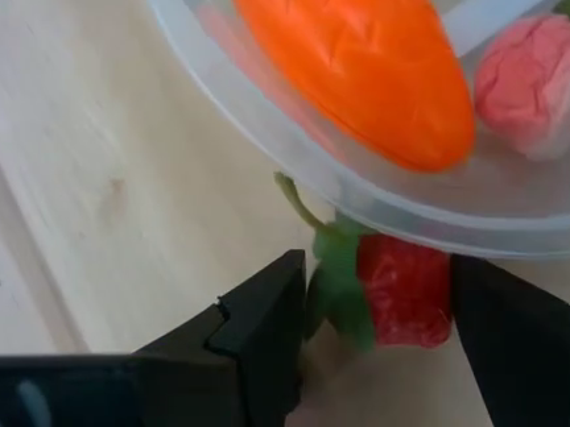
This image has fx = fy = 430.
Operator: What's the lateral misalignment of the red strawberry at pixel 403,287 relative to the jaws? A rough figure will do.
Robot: 4 millimetres right
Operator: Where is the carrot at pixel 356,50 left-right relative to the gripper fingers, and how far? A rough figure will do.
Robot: 7 millimetres left
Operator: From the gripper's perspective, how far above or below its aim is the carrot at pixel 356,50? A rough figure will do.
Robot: 53 millimetres up
